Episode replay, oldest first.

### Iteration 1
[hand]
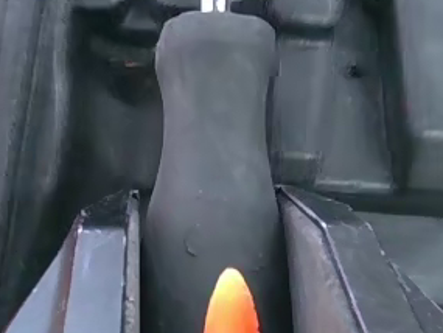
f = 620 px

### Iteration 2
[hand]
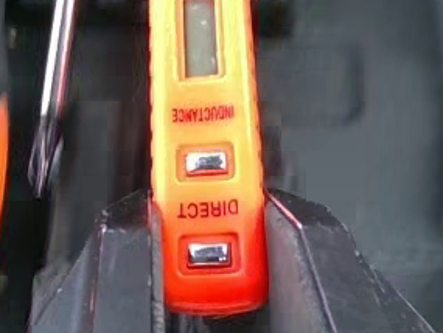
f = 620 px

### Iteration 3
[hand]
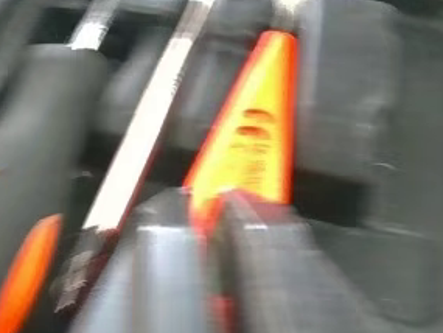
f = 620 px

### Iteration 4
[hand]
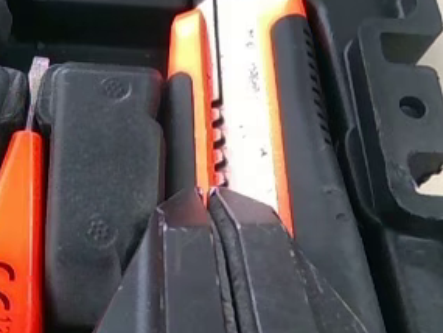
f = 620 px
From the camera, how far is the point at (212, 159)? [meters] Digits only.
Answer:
0.11
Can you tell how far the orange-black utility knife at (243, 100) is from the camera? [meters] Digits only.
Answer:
0.12
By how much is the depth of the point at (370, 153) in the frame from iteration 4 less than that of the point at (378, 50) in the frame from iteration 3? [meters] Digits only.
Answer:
0.03
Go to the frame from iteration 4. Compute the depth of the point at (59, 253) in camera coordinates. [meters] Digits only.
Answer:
0.10
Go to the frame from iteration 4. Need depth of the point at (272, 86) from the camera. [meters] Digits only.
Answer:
0.12
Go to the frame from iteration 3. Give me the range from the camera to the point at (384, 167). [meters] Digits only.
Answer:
0.13
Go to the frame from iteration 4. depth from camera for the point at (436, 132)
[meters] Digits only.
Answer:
0.11
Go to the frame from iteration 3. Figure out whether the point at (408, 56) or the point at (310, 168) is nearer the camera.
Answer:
point at (310, 168)
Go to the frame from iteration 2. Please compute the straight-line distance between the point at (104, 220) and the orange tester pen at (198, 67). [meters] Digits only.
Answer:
0.03
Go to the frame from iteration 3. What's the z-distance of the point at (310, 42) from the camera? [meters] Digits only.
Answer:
0.14
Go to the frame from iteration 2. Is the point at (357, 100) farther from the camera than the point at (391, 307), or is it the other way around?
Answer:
point at (357, 100)
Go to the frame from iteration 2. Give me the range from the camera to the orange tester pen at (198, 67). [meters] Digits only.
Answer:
0.10
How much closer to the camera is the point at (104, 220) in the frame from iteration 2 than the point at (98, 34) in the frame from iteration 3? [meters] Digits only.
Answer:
0.05
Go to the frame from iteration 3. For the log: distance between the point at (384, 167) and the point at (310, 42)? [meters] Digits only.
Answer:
0.03
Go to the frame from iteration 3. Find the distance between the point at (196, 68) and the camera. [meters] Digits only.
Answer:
0.13
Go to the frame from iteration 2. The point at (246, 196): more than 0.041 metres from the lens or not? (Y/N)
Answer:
Y
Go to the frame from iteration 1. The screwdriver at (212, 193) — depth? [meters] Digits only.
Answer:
0.08
